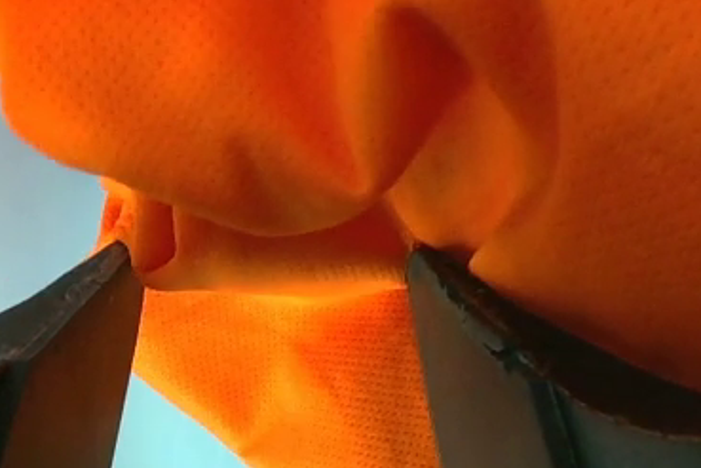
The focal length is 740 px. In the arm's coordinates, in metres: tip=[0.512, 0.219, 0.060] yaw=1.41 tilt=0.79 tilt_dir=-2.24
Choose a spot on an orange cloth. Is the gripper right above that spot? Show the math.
Orange cloth: pixel (435, 82)
Spot straight below the gripper: (276, 262)
Offset right in the image ≈ 0.032 m
Offset up in the image ≈ 0.049 m
Image right, in the arm's axes = (cos(yaw), sin(yaw)) = (cos(1.41), sin(1.41)) = (0.160, 0.987)
Image up, in the arm's axes = (-sin(yaw), cos(yaw)) = (-0.987, 0.160)
Move = offset right × image right + offset up × image up = 0.032 × (0.160, 0.987) + 0.049 × (-0.987, 0.160) = (-0.043, 0.039) m
Target = tip + move = (0.512, 0.219) + (-0.043, 0.039) = (0.469, 0.258) m
Length of the move = √((-0.043)² + 0.039²) = 0.058 m
Lined up (within 0.02 m)? 0.058 ≥ 0.02, so no
